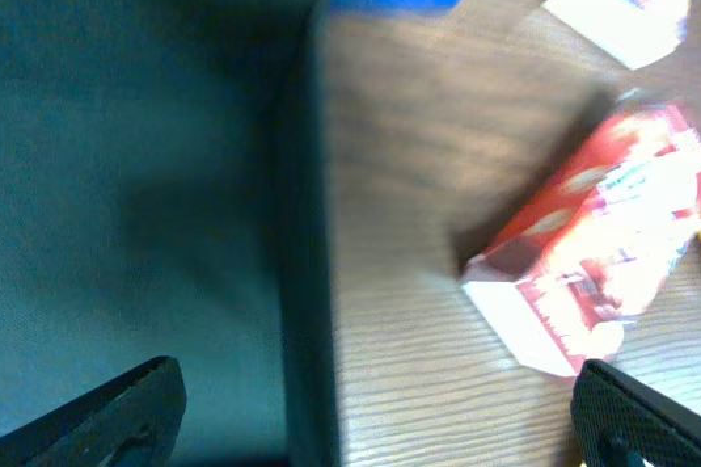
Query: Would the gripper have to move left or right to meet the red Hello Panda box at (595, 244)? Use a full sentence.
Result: In the photo, the red Hello Panda box at (595, 244) is found to the right of the gripper.
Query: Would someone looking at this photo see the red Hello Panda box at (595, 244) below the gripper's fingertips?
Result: No.
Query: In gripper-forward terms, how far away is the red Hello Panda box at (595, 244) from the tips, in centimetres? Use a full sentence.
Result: Measured along the approach axis, the fingertips are short of the red Hello Panda box at (595, 244) by 9.1 centimetres.
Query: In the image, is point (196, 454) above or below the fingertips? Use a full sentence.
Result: In the image, point (196, 454) is below the fingertips.
